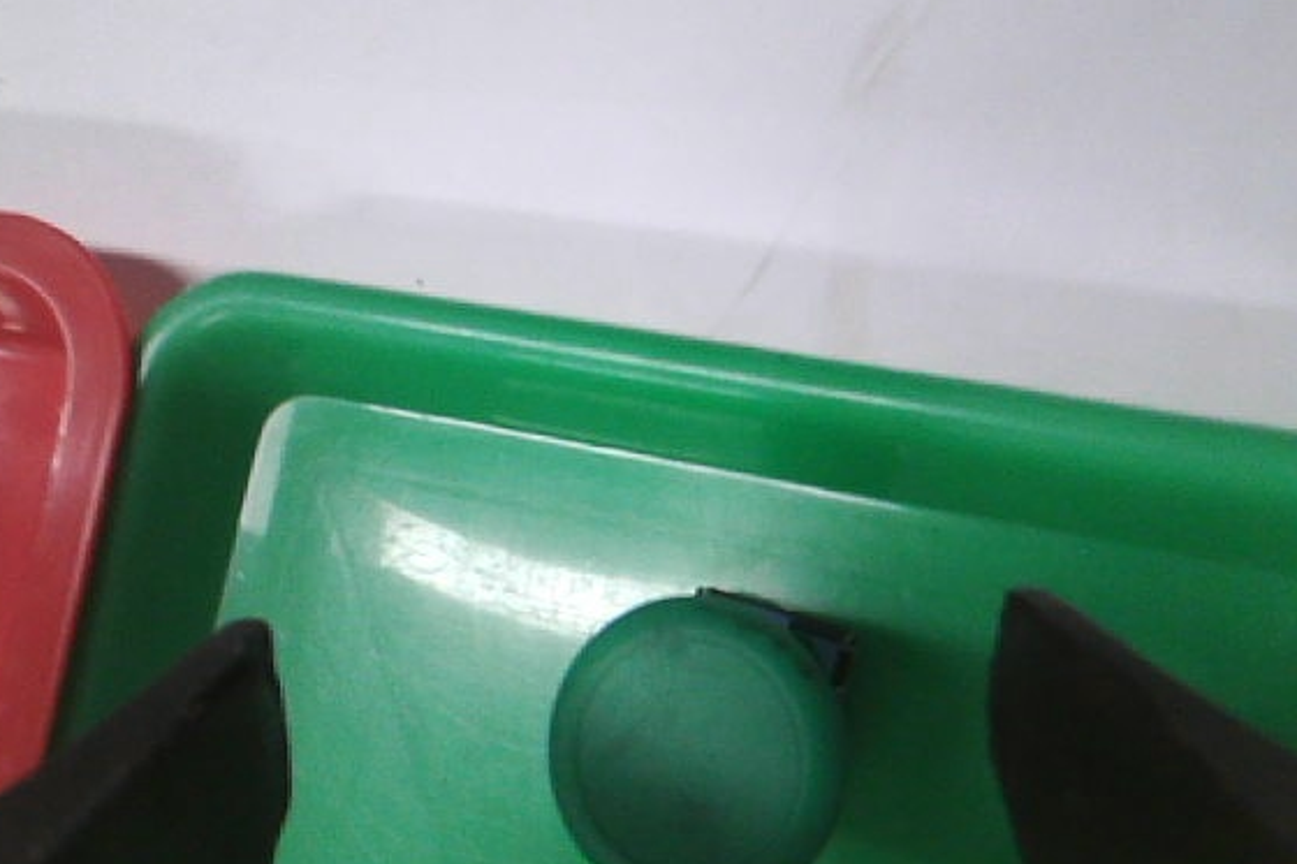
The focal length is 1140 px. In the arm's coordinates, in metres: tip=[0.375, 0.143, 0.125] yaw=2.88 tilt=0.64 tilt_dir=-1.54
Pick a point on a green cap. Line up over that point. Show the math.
Green cap: at (702, 751)
Where the gripper would land: (706, 689)
Offset right in the picture ~ -0.001 m
Offset up in the picture ~ -0.008 m
Picture right, in the arm's axes = (cos(yaw), sin(yaw)) = (cos(2.88), sin(2.88)) = (-0.966, 0.259)
Picture up, in the arm's axes = (-sin(yaw), cos(yaw)) = (-0.259, -0.966)
Move = offset right * picture right + offset up * picture up = -0.001 * (-0.966, 0.259) + (-0.008) * (-0.259, -0.966) = (0.003, 0.007) m
Target = tip + move = (0.375, 0.143) + (0.003, 0.007) = (0.378, 0.150) m
Distance to move = sqrt(0.003**2 + 0.007**2) = 0.008 m
Lined up to begin with (within 0.02 m)? 0.008 < 0.02, so yes
